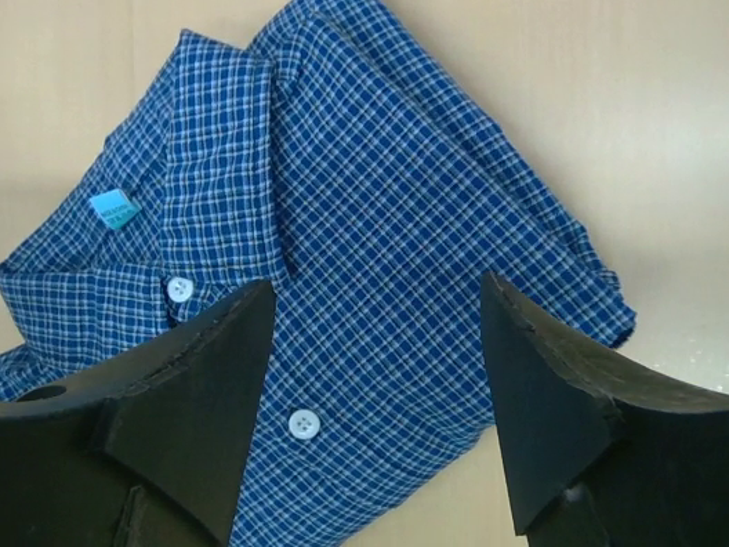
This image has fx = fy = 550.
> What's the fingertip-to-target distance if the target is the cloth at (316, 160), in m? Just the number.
0.091
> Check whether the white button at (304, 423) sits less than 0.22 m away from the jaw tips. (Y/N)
Y
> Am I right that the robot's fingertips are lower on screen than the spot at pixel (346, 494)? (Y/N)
N
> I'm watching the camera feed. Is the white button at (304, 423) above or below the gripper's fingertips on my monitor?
below
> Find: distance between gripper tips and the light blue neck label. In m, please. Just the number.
0.161
